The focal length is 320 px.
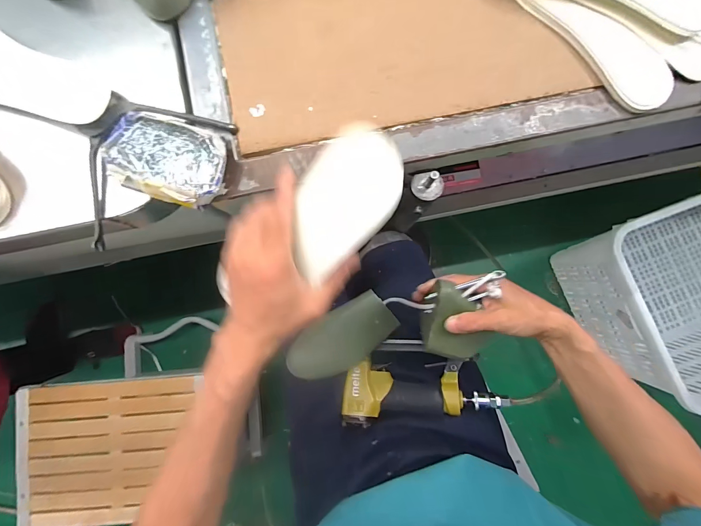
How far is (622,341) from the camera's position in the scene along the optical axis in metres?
0.899

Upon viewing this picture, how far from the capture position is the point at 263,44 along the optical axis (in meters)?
0.362

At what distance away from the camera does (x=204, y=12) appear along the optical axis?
1.195ft

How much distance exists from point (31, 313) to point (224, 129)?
3.605ft

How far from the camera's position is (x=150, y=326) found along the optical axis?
3.613 ft

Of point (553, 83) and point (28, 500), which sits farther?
point (28, 500)

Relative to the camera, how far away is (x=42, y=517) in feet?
2.058

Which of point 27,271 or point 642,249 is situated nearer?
point 27,271

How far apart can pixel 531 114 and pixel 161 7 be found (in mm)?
419

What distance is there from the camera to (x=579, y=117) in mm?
358

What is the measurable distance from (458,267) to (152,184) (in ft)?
3.034

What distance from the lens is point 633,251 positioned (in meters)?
1.092

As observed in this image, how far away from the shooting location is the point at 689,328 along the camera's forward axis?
106.5cm

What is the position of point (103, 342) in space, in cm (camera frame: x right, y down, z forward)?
(-83.6, 26.9, 108.6)

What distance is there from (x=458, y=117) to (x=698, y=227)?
135.0cm

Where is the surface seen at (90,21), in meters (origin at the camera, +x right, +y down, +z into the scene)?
(-0.310, -0.288, 0.380)

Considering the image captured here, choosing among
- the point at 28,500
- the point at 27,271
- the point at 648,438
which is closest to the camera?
the point at 648,438

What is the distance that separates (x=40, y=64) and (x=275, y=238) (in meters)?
0.354

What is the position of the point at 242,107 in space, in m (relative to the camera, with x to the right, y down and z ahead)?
(-0.120, -0.174, 0.358)

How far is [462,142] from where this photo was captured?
1.148 feet

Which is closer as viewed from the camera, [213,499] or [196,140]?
[213,499]

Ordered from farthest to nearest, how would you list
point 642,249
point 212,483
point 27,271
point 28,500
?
point 642,249 → point 27,271 → point 28,500 → point 212,483

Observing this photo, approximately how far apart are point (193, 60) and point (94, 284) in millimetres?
1040
